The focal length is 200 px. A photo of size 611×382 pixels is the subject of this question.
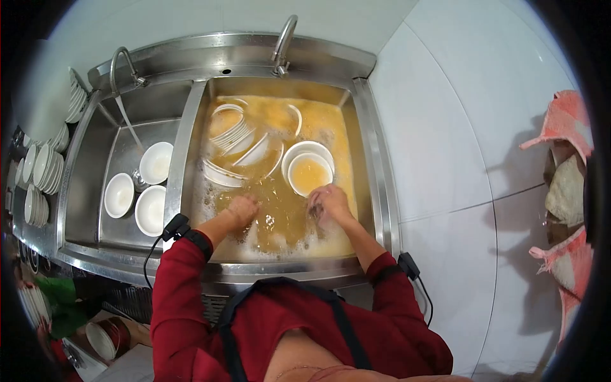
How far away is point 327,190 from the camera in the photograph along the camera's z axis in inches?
21.33

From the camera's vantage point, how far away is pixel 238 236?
527mm

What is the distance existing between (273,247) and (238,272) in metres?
0.160

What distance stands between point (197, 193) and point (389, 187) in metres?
0.565

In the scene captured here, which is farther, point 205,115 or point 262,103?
point 262,103

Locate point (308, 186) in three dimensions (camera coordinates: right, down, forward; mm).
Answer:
(26, -41, 621)

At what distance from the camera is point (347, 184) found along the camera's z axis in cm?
63.4

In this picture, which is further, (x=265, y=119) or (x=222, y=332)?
(x=265, y=119)

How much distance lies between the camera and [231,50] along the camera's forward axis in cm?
56.2

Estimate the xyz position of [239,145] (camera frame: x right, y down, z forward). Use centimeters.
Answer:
(-19.6, -17.0, 59.0)

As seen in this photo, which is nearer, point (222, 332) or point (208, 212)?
point (222, 332)

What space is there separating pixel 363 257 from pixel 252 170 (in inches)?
15.87

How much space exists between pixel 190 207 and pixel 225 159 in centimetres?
19.1

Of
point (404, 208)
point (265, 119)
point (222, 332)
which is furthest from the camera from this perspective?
point (265, 119)

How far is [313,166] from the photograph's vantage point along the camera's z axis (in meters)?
0.643

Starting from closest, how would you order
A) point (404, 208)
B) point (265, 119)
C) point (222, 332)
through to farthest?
point (222, 332) → point (404, 208) → point (265, 119)

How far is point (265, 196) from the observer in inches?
22.91

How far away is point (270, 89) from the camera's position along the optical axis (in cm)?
65.1

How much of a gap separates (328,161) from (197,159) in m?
0.422

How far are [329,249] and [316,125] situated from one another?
1.414ft

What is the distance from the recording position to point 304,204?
0.596 metres

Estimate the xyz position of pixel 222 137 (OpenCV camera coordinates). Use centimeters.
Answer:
(-25.6, -19.9, 57.9)

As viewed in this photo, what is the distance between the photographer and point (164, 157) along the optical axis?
0.622 m
